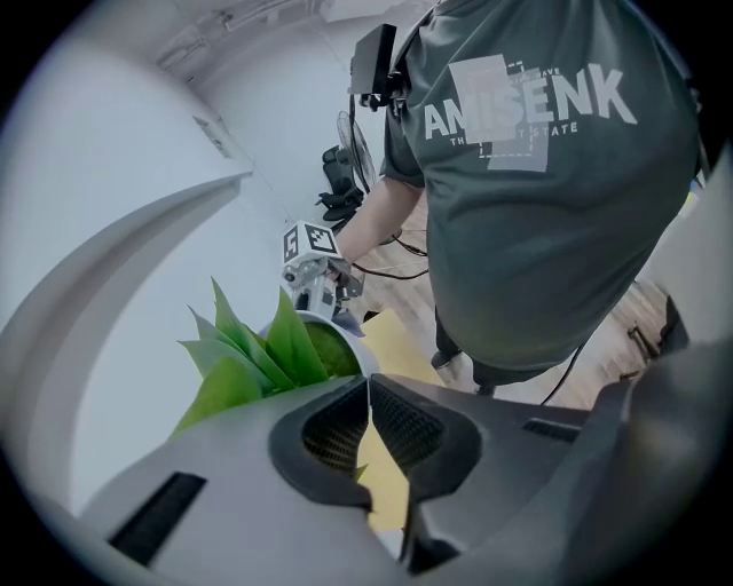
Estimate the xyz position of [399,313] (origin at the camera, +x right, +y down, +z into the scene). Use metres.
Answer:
(0.275, 0.175, 1.438)

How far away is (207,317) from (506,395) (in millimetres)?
1662

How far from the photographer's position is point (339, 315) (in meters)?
0.29

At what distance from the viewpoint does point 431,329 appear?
1246 mm

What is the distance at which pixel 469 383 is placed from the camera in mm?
972

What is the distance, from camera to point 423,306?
137.7cm

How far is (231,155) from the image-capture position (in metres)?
1.29

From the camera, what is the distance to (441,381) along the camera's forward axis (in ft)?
1.37

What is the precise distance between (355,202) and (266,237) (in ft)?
3.97

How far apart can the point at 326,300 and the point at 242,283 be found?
89.9 centimetres

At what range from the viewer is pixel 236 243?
3.277ft

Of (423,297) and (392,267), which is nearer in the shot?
(423,297)

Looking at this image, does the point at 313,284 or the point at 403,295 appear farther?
the point at 403,295

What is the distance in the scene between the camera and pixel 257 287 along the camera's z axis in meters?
0.98

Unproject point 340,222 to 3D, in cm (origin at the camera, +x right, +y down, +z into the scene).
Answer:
(-42.0, -113.0, 265.1)

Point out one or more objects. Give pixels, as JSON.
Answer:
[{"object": "leaves", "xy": [247, 359]}]

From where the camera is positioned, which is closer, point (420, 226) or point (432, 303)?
point (432, 303)

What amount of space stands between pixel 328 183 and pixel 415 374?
2.61m
